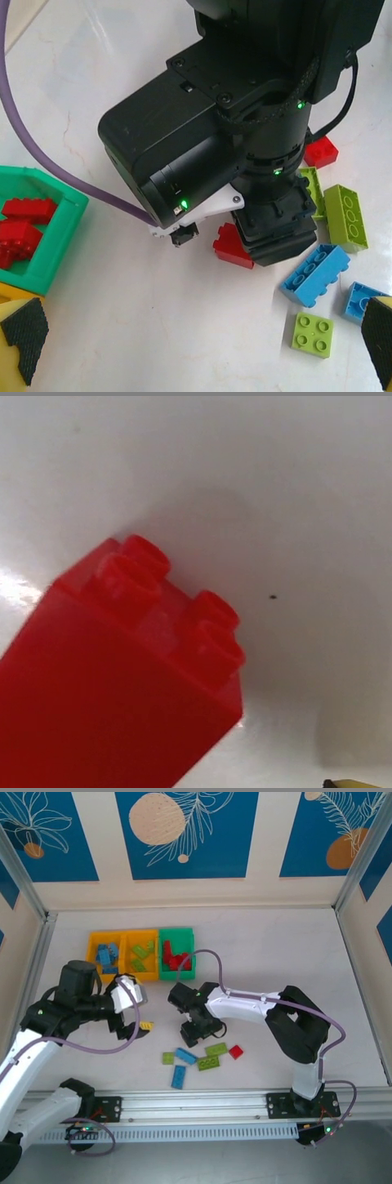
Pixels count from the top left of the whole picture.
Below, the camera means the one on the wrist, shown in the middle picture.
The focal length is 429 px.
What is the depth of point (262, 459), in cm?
7.5
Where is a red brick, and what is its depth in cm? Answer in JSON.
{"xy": [99, 721], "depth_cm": 5.8}
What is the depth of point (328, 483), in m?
0.076
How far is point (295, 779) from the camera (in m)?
0.104
